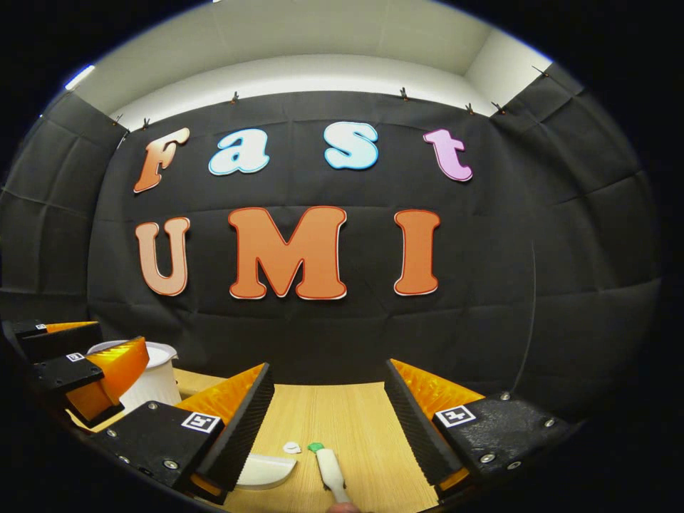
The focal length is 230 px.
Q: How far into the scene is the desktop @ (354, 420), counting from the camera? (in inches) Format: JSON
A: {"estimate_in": 18.0}
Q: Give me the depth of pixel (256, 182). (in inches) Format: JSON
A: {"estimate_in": 25.0}
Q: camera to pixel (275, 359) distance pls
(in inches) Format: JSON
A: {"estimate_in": 25.6}
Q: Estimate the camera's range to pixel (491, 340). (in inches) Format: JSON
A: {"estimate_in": 26.9}
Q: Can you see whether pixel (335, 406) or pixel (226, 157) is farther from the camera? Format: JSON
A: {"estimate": "pixel (226, 157)"}
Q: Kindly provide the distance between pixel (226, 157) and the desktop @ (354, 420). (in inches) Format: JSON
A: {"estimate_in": 38.8}
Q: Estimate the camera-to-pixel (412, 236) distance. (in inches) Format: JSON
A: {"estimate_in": 25.9}
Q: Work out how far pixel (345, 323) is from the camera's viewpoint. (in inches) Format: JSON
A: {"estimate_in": 25.8}
